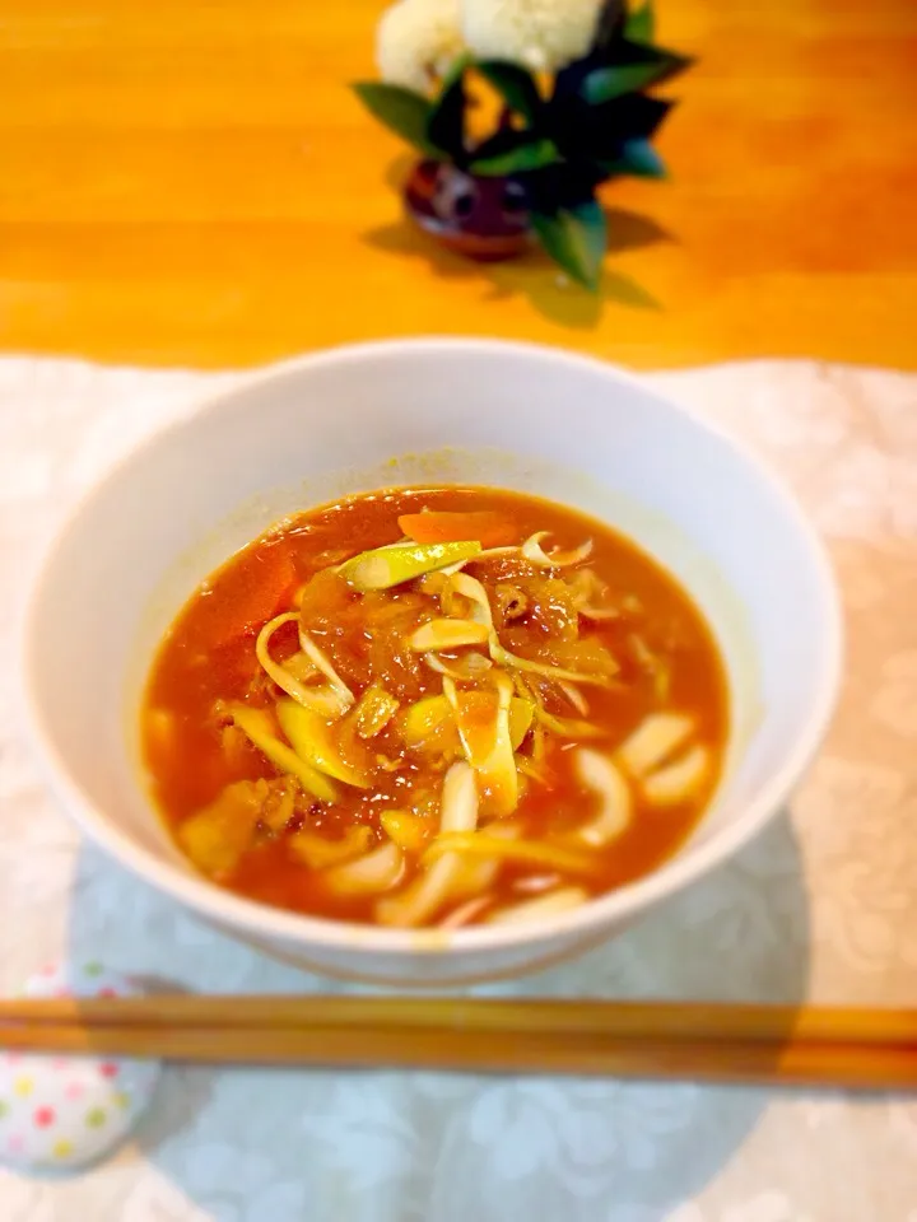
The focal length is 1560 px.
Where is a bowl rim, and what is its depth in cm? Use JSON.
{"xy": [476, 933], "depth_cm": 29.1}
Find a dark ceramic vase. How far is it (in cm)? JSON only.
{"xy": [469, 211], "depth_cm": 54.5}
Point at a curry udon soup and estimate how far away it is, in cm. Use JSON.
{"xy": [433, 712], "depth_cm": 36.9}
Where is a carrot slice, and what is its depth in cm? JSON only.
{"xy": [460, 527], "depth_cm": 41.0}
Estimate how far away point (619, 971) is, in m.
0.355
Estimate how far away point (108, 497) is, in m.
0.353
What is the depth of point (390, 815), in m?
0.353
